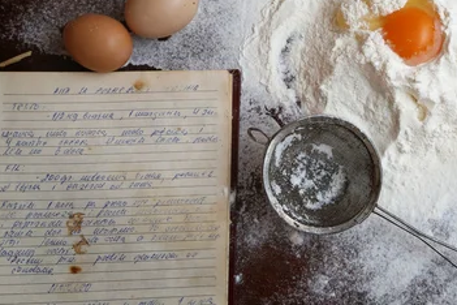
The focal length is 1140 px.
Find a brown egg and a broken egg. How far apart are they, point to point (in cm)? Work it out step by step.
Brown egg: pixel (162, 5), depth ≈ 83.1 cm
Broken egg: pixel (404, 26), depth ≈ 84.5 cm
Difference in the image plane ≈ 17.8 cm
Depth difference = 84.5 − 83.1 = 1.4 cm
Straight-line distance = √(difference in the image plane² + depth difference²) = √(17.8² + 1.4²) = 17.9 cm
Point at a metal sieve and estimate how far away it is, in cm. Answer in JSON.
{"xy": [336, 184], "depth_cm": 85.4}
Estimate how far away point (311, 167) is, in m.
0.854
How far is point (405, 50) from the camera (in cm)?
84.7
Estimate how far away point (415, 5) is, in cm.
85.9
